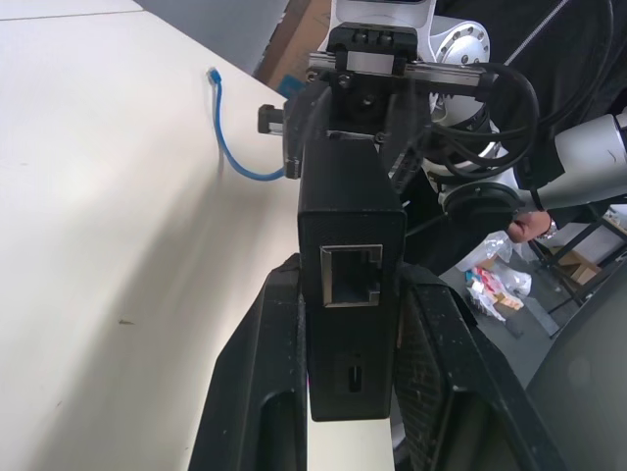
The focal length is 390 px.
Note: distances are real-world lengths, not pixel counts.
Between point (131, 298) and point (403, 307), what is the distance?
20.1 centimetres

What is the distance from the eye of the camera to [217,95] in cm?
51.1

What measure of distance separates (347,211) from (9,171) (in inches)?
10.56

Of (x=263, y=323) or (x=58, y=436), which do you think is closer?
(x=263, y=323)

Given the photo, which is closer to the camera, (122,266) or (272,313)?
(272,313)

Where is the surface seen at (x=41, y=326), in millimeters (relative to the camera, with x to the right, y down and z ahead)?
(-137, 45, 192)

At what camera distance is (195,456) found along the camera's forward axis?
53 millimetres

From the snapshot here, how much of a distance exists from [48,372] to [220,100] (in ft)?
1.318

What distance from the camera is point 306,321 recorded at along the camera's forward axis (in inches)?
3.22

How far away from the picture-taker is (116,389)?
0.191 m

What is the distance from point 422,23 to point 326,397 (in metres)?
0.191

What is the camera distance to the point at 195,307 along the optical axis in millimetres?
256

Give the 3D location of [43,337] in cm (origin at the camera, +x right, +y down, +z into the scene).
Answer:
(-13.4, 5.0, 18.9)

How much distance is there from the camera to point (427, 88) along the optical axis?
16.0 centimetres

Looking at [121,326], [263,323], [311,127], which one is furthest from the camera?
[121,326]

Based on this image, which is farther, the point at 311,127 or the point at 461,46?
the point at 461,46

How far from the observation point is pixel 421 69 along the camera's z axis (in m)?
0.162

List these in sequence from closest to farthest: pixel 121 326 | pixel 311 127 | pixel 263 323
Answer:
pixel 263 323
pixel 311 127
pixel 121 326

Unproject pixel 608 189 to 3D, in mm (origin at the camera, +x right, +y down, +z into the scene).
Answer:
(241, -39, 311)

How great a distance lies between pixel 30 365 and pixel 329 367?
0.540ft

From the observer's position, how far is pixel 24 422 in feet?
0.527

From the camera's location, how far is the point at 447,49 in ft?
0.848

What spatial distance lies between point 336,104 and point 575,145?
0.247 m
